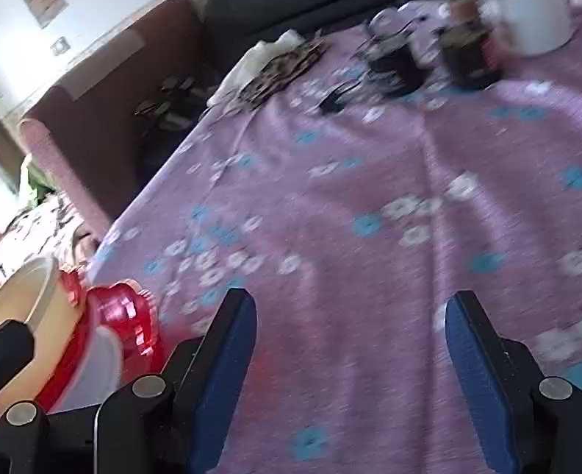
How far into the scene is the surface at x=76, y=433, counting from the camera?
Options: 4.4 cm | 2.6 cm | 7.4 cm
7.4 cm
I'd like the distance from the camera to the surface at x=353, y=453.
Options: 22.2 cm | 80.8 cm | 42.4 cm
22.2 cm
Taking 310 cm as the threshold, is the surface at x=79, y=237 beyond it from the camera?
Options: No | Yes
No
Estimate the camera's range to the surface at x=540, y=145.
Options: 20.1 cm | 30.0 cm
30.0 cm
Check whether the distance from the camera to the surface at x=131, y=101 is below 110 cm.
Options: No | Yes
No
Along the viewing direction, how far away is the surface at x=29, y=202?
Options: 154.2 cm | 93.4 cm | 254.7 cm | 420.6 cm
254.7 cm
